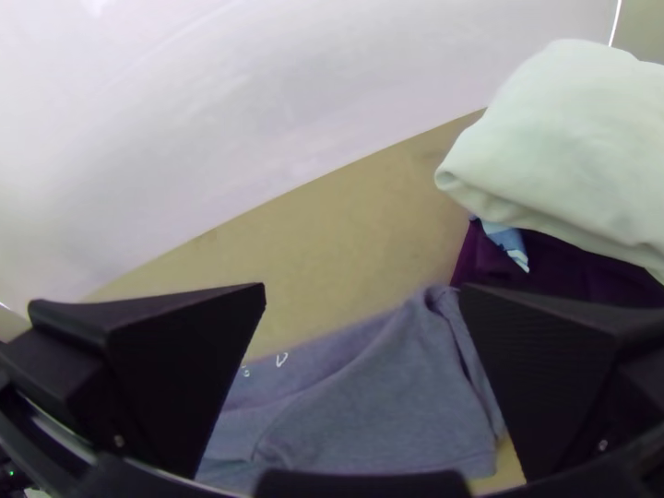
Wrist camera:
What's farther from the viewpoint: the surface at (207, 217) or the shirt @ (374, 406)?
Probably the surface at (207, 217).
What's farther from the viewpoint: the surface at (622, 252) or the surface at (448, 299)?
Probably the surface at (448, 299).
What's farther from the viewpoint: the surface at (464, 67) or the surface at (503, 280)?
Probably the surface at (464, 67).
